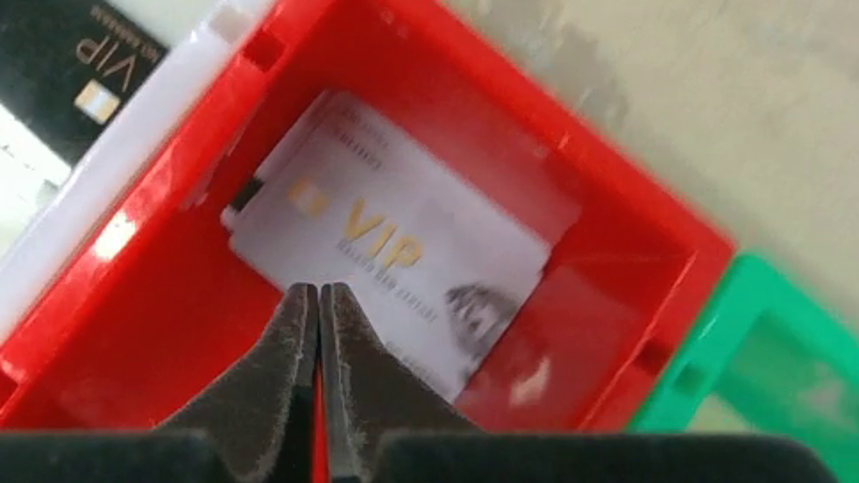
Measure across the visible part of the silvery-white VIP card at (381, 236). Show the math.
Real span ≈ 8.8 cm
Edges: (275, 163), (507, 324)
Span in pixels = √((507 - 275)² + (324 - 163)²) = 282 px
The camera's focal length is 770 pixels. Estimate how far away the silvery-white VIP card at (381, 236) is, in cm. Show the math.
Depth = focal length · real span / span in pixels = 770 · 8.8 / 282 = 24.0 cm
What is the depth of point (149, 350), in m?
0.231
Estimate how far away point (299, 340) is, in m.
0.110
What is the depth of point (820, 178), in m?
0.271
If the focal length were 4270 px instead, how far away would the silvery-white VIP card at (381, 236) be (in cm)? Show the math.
Depth = focal length · real span / span in pixels = 4270 · 8.8 / 282 = 133.2 cm
